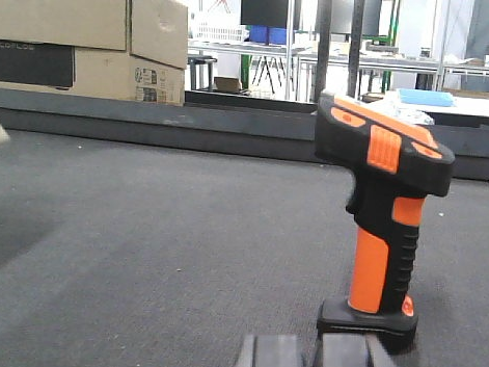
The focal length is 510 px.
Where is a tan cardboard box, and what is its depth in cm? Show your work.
Position in the image: (107, 73)
Endpoints: (80, 94), (84, 49)
Size in pixels = √((84 - 80)² + (94 - 49)²) = 45 px
Real size ≈ 8.4 cm
Depth = focal length · real size / size in pixels = 510 · 8.4 / 45 = 95.2 cm
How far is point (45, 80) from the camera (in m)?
0.986
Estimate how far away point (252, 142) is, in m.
0.928
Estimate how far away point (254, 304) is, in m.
0.444
